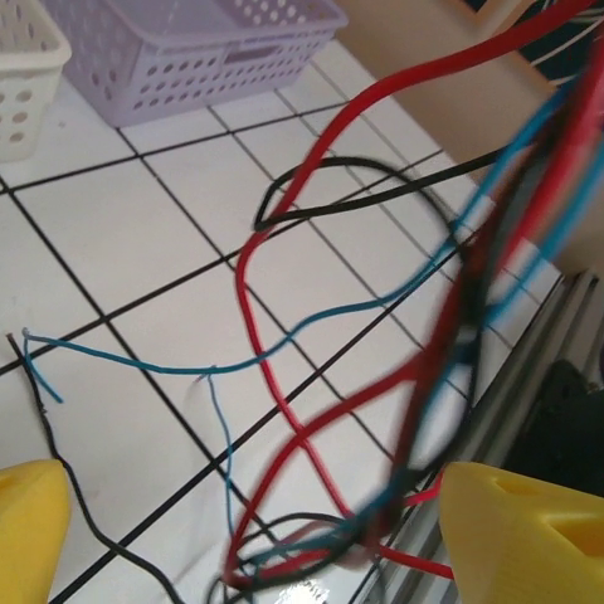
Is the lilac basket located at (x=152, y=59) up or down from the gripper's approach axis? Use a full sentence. To aim directly at the lilac basket located at (x=152, y=59), the end effector must shift, in its own frame, up.
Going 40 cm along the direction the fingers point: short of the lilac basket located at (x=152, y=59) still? No.
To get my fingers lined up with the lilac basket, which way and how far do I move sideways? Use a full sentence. The side offset from the fingertips to the lilac basket works out to 6.4 cm to the left.
